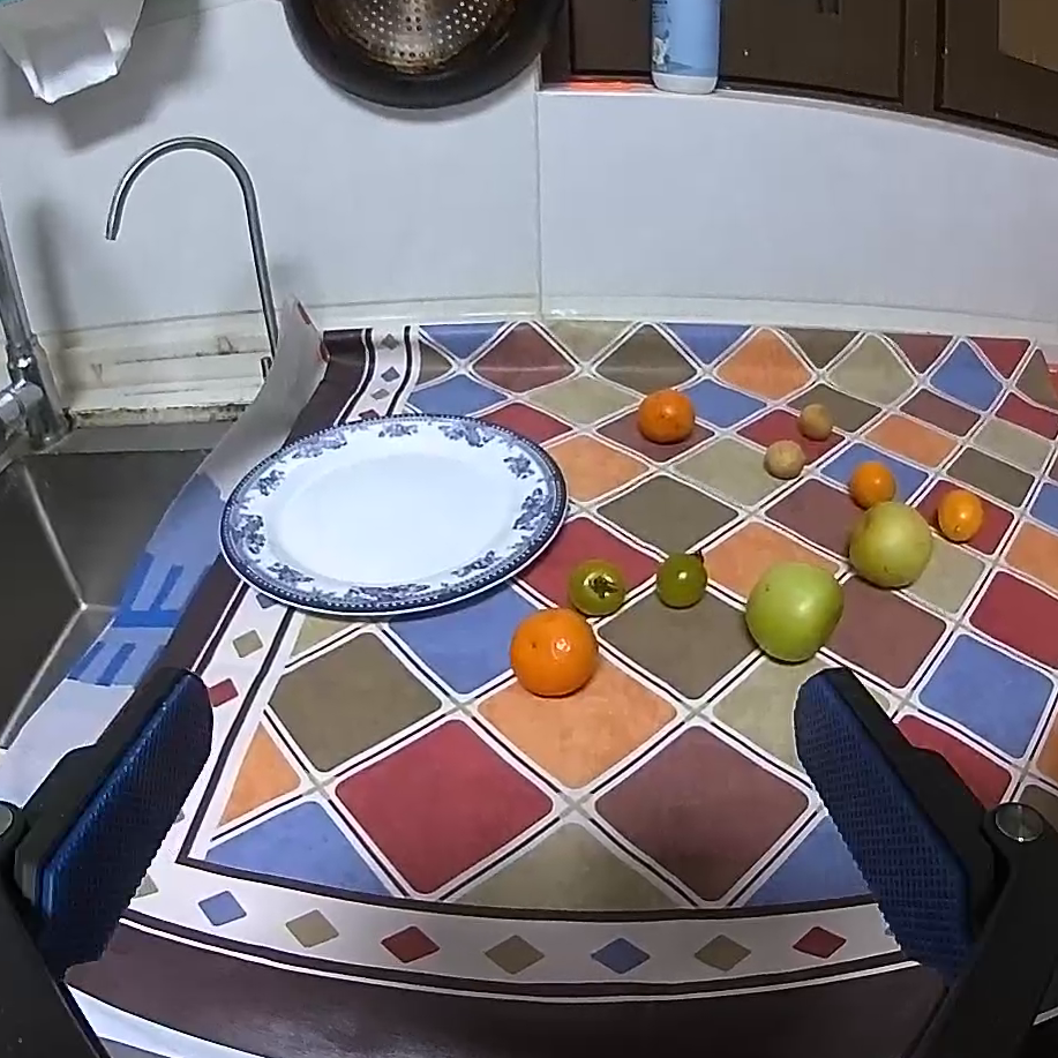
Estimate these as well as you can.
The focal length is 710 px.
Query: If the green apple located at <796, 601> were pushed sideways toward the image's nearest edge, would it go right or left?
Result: Right.
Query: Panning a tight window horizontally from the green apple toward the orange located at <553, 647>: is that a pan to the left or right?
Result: Left.
